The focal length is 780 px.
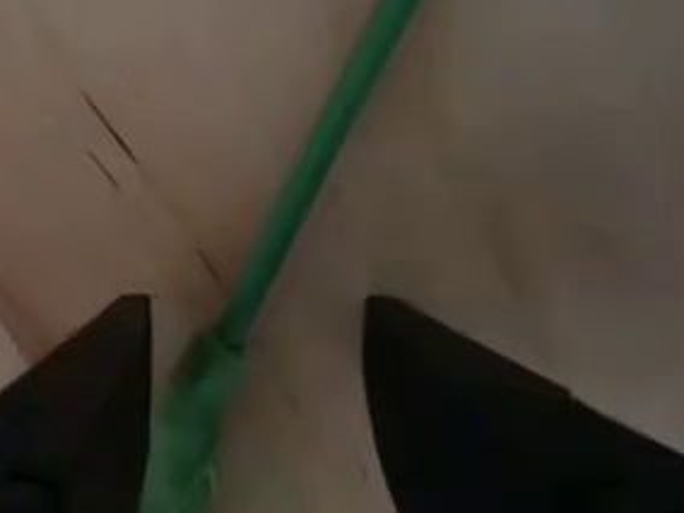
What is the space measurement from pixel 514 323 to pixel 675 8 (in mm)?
46

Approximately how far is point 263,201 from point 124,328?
0.031 metres

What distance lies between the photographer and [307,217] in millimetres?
112

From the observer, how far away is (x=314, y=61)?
10.5cm

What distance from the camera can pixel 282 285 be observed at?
115 mm

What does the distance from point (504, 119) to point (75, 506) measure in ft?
0.242

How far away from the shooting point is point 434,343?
9.3 cm

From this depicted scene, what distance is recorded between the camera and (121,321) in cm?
9.2

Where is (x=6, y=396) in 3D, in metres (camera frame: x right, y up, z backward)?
(-0.032, -0.013, -0.070)

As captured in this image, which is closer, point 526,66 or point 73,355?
point 73,355

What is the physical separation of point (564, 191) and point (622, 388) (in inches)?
1.20

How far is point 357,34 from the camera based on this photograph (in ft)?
0.341

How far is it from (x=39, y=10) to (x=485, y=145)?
0.064 meters

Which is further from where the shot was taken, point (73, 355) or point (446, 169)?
point (446, 169)

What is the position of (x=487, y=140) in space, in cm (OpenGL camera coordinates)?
(1.9, 1.6, -10.9)

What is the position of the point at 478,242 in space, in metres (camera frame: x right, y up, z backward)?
(0.018, 0.002, -0.113)

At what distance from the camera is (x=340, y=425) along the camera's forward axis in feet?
0.398

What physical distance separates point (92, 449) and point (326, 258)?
0.177 ft

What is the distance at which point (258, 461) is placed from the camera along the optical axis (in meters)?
0.123

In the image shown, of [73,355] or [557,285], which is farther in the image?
[557,285]

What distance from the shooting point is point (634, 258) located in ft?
0.374
